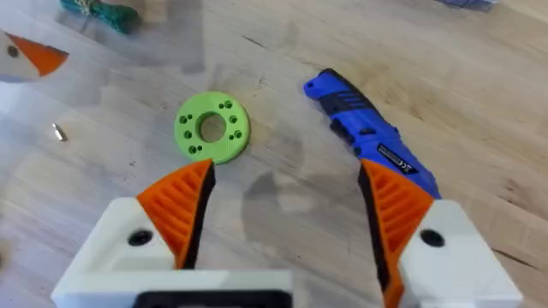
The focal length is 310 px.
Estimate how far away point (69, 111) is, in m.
0.398
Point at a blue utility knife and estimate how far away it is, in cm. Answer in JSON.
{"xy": [368, 136], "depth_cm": 32.3}
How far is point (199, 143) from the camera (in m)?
0.369
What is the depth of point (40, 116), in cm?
39.9
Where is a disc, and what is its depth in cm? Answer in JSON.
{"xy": [211, 128], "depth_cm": 38.5}
